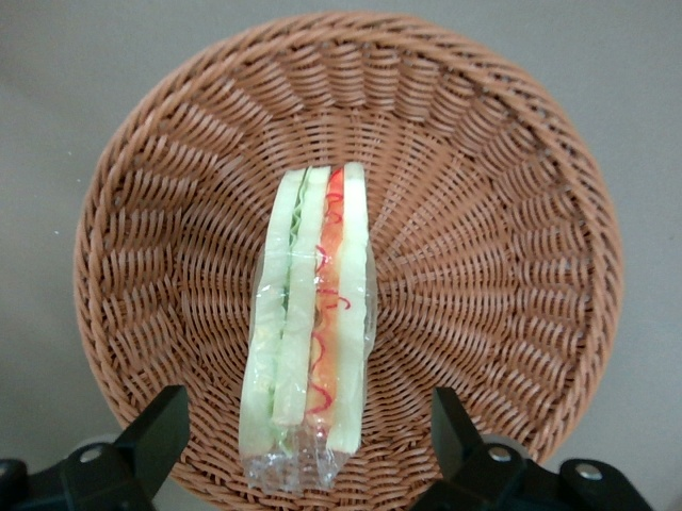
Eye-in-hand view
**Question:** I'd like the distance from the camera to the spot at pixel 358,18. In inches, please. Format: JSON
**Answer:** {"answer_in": 7.6}

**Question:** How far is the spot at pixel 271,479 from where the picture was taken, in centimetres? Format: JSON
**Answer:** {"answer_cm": 15.6}

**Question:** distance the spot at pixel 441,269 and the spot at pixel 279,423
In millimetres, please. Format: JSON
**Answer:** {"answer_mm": 143}

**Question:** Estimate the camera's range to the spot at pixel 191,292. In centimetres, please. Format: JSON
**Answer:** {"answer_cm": 26.5}

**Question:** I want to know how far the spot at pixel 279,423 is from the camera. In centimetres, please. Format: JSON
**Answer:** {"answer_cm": 15.5}

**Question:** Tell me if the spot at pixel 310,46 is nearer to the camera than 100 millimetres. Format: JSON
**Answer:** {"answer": false}

